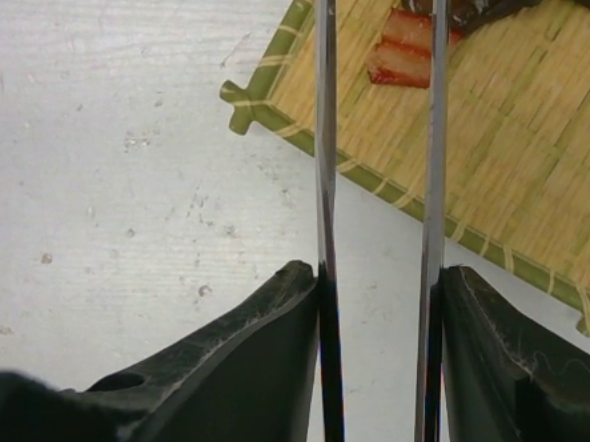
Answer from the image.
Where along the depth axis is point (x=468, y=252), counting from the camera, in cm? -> Approximately 29 cm
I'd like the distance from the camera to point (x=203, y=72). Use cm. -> Approximately 28 cm
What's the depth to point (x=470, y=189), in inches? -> Approximately 11 in
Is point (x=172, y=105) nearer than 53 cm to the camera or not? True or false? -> True
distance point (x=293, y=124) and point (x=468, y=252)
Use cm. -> Approximately 11 cm
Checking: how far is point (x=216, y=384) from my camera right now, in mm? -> Approximately 74 mm
